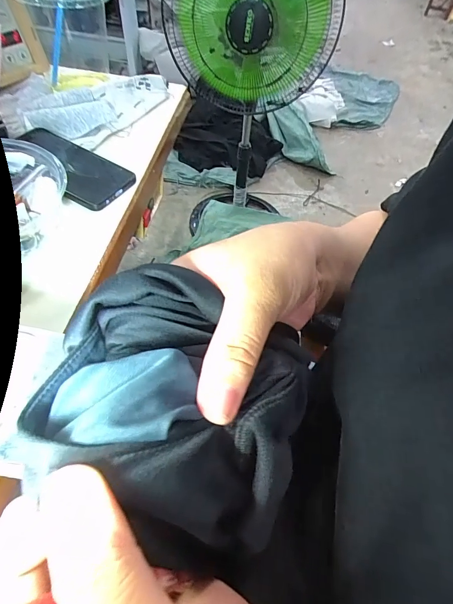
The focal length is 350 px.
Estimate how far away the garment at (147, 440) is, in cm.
15.0
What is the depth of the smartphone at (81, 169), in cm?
44.2
